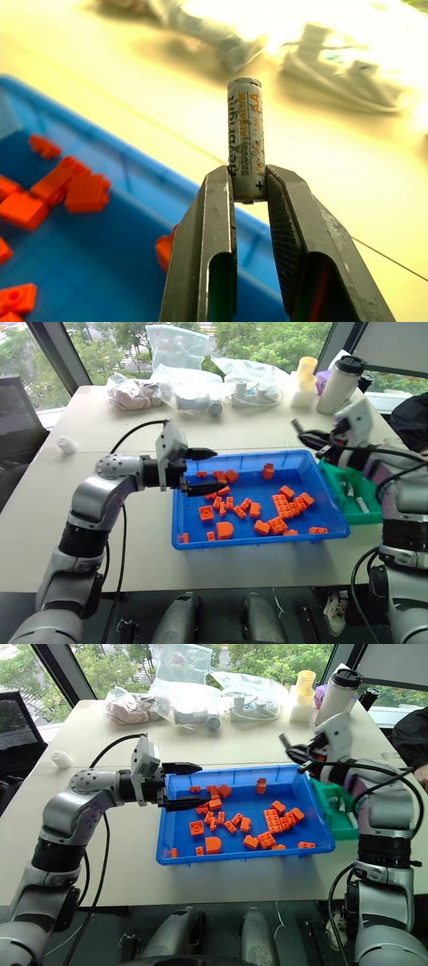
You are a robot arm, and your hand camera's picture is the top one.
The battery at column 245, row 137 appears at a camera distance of 0.097 m.
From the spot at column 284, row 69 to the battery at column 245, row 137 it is 0.352 m.
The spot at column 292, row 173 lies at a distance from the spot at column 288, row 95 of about 0.307 m.
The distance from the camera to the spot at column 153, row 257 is 0.194 m.
